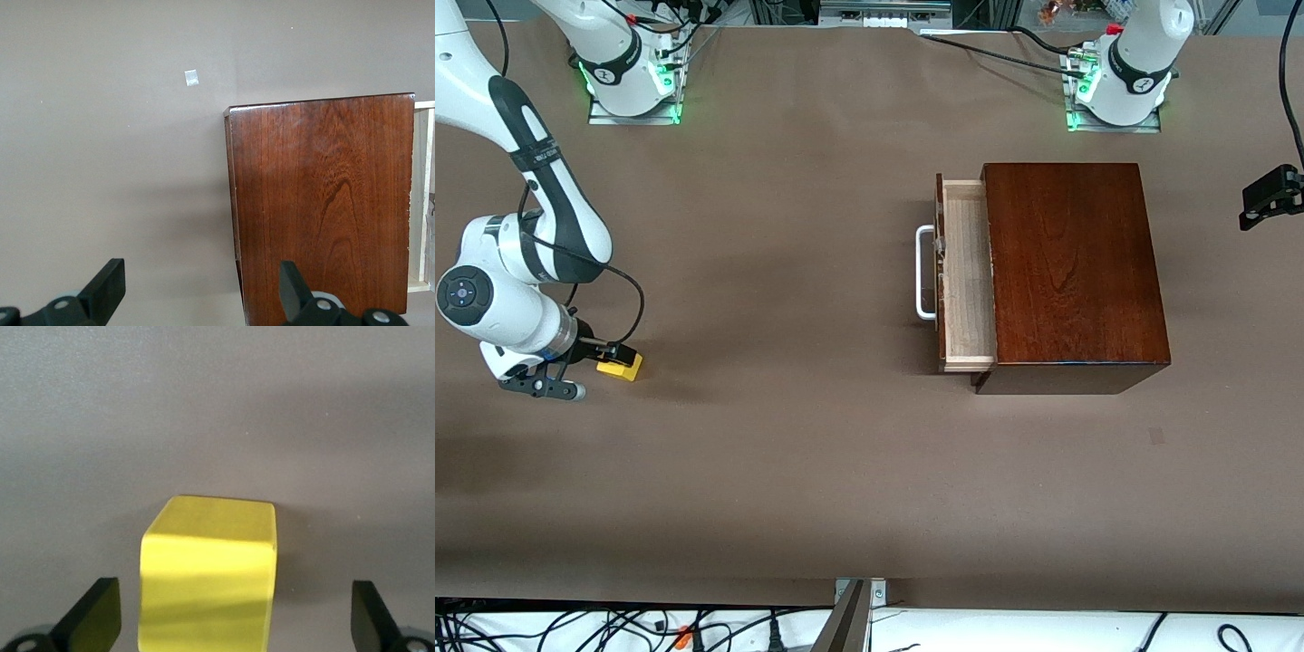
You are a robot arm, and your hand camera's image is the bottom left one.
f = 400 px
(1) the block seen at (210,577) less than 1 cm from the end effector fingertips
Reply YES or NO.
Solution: NO.
